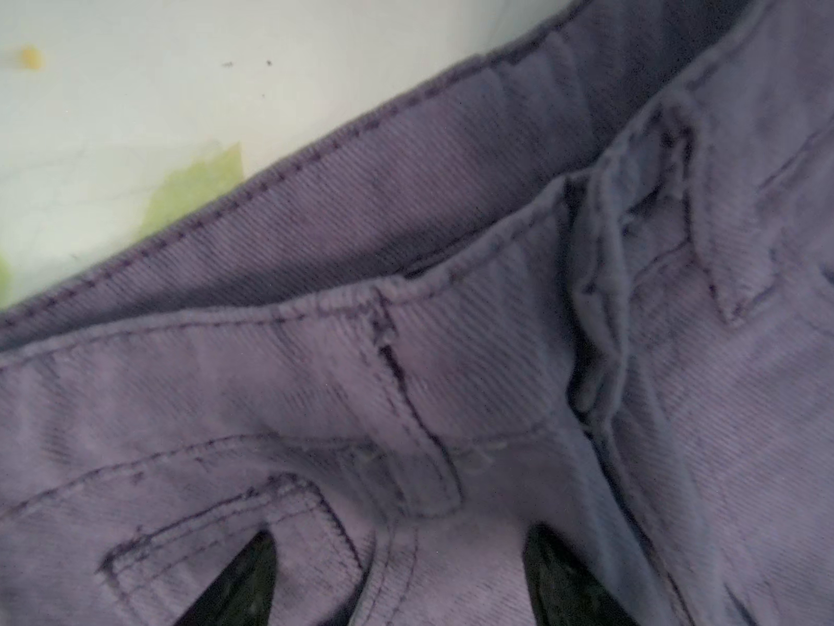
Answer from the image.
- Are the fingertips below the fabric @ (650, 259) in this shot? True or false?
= True.
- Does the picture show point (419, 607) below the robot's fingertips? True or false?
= True.
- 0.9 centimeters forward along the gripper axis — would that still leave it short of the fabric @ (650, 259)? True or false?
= True.
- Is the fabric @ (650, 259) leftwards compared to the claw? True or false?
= False.
